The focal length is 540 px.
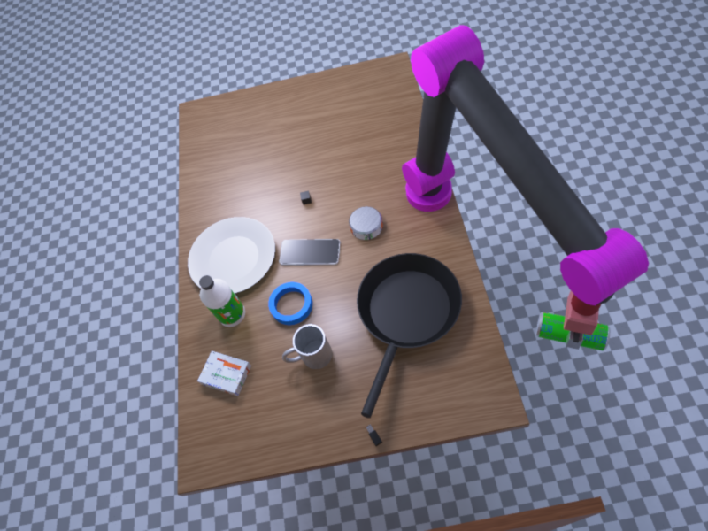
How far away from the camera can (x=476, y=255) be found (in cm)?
228.5

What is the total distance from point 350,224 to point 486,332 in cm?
42.6

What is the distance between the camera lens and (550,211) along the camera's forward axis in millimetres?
882

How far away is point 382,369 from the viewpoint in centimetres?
114.3

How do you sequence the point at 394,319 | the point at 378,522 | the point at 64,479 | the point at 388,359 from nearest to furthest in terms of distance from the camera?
the point at 388,359 < the point at 394,319 < the point at 378,522 < the point at 64,479

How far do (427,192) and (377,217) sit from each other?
14.0 cm

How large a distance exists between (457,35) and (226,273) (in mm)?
794

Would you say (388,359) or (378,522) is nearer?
(388,359)

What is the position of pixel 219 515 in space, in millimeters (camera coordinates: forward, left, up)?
(1915, 480, -890)

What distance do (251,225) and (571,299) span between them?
814mm

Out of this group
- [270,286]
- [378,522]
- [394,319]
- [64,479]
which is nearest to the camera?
[394,319]

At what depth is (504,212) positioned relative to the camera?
2369 millimetres

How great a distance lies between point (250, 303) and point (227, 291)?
12.8cm

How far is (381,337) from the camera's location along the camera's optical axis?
120.5cm

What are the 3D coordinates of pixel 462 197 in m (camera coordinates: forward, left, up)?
(2.439, -0.491, 0.307)

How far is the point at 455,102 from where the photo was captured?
3.130 ft

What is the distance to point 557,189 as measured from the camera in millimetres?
877

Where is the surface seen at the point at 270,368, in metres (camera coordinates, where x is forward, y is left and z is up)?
(1.239, 0.193, -0.237)

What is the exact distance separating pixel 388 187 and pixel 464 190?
1.097 meters

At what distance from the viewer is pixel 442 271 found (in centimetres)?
126.5

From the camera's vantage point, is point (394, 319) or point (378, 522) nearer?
point (394, 319)

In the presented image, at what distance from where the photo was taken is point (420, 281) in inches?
50.83

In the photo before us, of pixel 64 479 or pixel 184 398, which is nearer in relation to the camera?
pixel 184 398
